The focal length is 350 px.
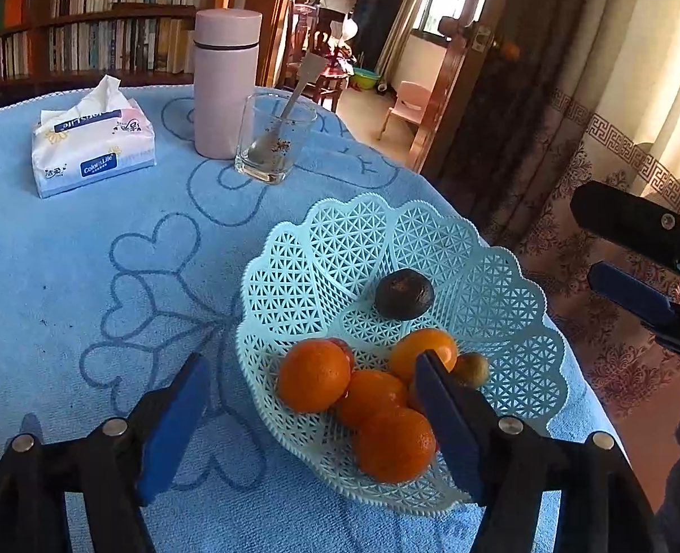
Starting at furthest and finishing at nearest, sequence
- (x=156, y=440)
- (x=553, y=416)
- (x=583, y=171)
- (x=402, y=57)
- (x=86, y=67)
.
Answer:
1. (x=402, y=57)
2. (x=86, y=67)
3. (x=583, y=171)
4. (x=553, y=416)
5. (x=156, y=440)

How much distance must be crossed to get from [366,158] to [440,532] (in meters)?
0.39

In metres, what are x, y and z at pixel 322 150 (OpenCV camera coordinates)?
(-0.020, -0.151, 0.401)

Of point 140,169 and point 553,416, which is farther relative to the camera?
point 140,169

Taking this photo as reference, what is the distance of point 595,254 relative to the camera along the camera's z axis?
0.57 metres

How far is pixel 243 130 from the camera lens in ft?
1.00

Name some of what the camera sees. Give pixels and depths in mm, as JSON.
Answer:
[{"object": "spoon", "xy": [274, 138], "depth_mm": 303}, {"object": "tissue pack", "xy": [93, 141], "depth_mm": 240}, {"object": "light blue lattice basket", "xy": [502, 299], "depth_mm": 251}, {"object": "pink flask", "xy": [226, 82], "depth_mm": 280}]

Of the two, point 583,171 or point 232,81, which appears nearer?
point 232,81

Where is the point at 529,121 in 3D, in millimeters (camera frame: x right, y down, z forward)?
(512, -401, 760)

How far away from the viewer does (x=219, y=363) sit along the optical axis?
19.6 centimetres

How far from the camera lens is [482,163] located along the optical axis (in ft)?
3.17

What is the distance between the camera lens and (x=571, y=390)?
0.740ft

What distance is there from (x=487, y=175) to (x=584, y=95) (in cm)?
42.6

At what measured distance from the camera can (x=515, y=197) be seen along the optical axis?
2.689 ft

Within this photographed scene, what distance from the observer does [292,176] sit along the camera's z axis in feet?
1.14

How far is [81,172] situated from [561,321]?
855 millimetres

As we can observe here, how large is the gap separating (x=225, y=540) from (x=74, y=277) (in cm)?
19.8

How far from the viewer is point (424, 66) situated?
3.24 metres
